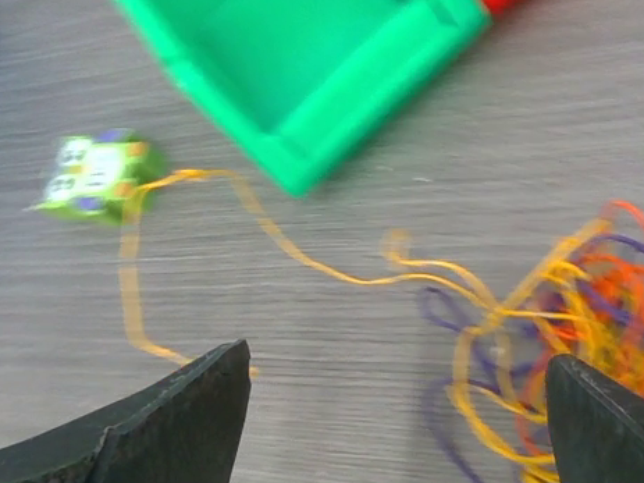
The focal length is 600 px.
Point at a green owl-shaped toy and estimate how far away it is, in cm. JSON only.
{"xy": [110, 163], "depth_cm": 33.9}
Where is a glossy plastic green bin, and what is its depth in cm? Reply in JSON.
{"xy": [298, 42], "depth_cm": 34.0}
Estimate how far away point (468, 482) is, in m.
0.237
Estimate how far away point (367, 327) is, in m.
0.273
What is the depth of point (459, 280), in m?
0.264
